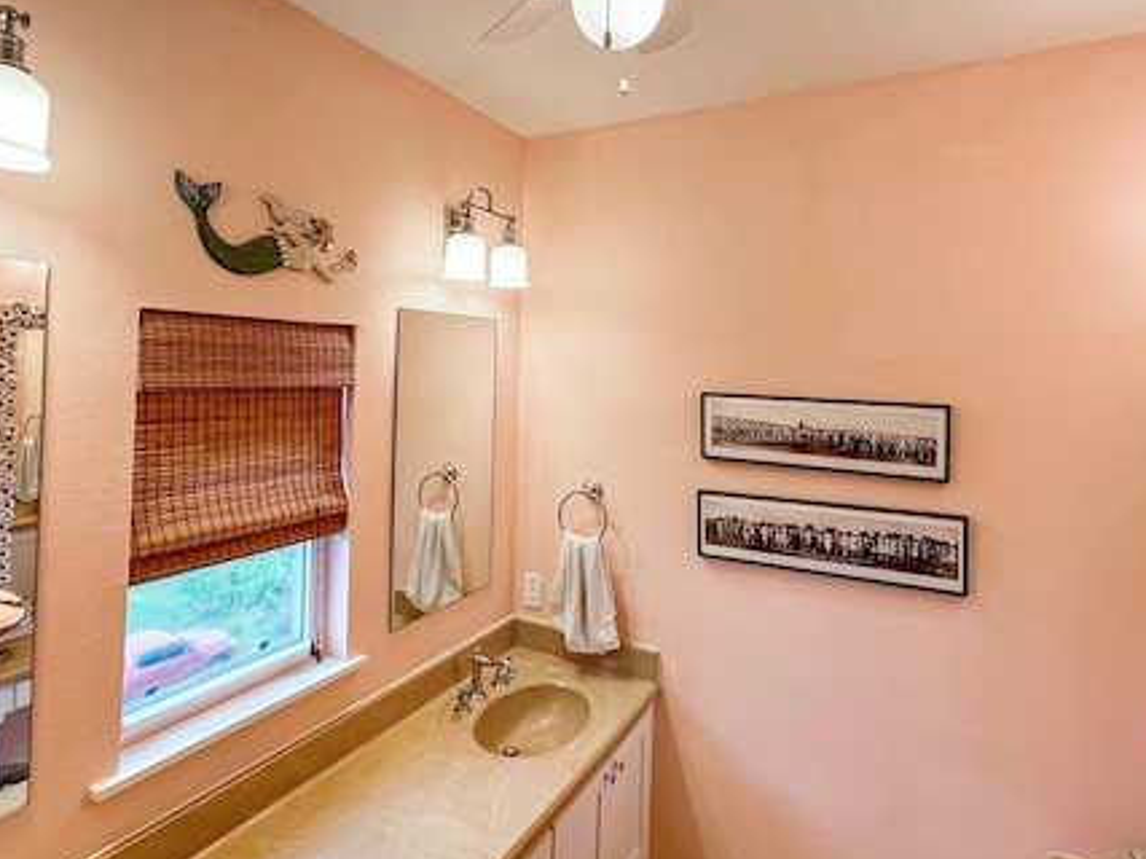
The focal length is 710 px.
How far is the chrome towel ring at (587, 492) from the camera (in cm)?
238.5
